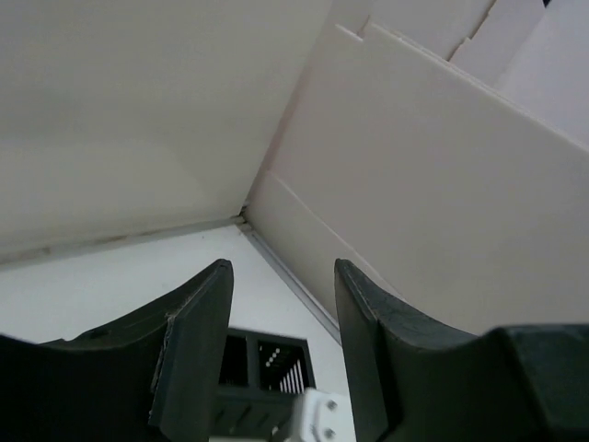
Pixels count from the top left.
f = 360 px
Between point (276, 297) and point (246, 76), the one that comes first in depth is point (246, 76).
As far as I can tell, point (449, 98) is 25 inches from the camera.
In this image, the depth of point (280, 428) is roughly 21 inches.
Going straight from point (87, 221) to point (276, 297) covers 16 inches.
The scene depth at point (87, 221) is 26 inches.
The 3D distance between point (385, 115) and point (449, 98) comes to 5 inches.
Point (448, 269) sits 27 inches from the camera.
